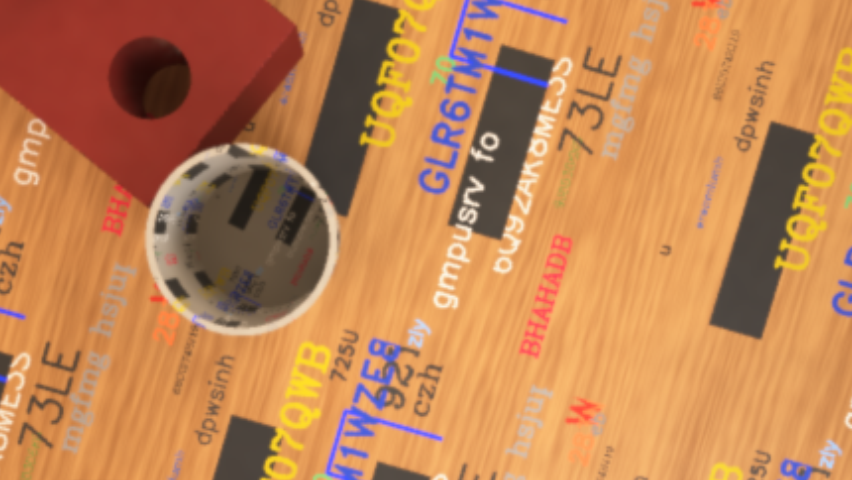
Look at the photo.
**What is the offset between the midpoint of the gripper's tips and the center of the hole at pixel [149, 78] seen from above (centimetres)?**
~10.0 cm

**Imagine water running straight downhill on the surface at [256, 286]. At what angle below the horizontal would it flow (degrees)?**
~0 deg

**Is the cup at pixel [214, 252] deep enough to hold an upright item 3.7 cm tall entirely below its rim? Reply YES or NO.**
YES

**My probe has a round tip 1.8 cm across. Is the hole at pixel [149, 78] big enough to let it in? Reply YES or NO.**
YES

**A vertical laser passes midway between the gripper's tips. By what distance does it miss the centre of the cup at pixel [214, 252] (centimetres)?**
~3.8 cm

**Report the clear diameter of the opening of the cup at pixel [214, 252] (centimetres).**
~5.4 cm

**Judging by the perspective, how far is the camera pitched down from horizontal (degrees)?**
~85 deg

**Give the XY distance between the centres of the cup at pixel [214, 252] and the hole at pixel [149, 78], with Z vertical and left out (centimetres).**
~6.4 cm

